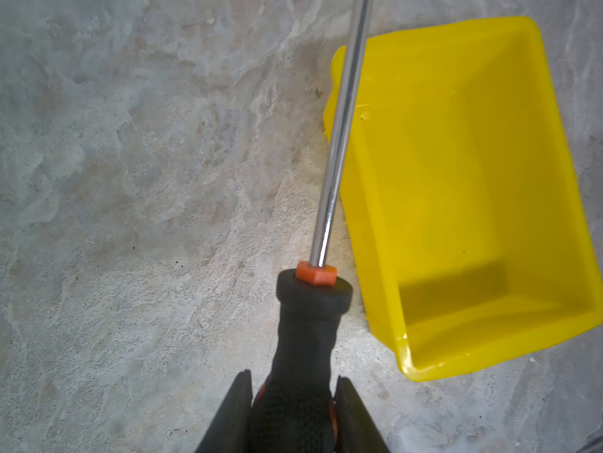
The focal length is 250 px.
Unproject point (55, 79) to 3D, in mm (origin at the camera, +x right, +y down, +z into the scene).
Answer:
(-232, -129, 233)

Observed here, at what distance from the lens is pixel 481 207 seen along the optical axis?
0.281m

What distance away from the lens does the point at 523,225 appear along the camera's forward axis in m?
0.256

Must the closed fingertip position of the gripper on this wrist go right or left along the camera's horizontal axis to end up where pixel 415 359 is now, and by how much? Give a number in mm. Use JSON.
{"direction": "right", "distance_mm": 93}

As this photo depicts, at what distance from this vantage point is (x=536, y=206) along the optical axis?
244 mm

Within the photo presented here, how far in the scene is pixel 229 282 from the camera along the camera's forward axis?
9.44 inches

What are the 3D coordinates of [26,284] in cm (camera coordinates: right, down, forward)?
(-24.5, 4.8, 21.4)

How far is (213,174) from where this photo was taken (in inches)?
9.68

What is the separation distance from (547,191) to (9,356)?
1.621 ft

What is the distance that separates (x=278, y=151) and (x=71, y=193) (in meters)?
0.195

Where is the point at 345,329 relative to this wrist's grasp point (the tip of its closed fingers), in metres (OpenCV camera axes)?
(0.047, 0.042, 0.158)

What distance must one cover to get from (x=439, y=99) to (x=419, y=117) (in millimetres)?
30

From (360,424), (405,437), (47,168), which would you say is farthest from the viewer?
(405,437)

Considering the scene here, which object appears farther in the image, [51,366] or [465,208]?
[465,208]

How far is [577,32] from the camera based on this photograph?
12.60 inches

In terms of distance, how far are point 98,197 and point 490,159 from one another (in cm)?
39.1

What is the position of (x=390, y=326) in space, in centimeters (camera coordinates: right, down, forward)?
(6.8, 7.2, 19.6)

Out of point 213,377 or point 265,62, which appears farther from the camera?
point 265,62

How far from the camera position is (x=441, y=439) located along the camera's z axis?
256 mm

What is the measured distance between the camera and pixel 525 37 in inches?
9.22

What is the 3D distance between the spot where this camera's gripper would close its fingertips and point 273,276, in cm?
15.6

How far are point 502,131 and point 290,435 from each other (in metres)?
0.312

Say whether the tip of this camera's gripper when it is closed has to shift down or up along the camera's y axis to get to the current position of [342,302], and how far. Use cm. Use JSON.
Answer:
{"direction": "up", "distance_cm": 3.0}

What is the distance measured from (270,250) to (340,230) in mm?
73

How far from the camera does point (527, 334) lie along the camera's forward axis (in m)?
0.205

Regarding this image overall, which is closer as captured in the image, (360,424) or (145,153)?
(360,424)

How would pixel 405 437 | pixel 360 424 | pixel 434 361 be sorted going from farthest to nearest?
pixel 405 437 > pixel 434 361 > pixel 360 424
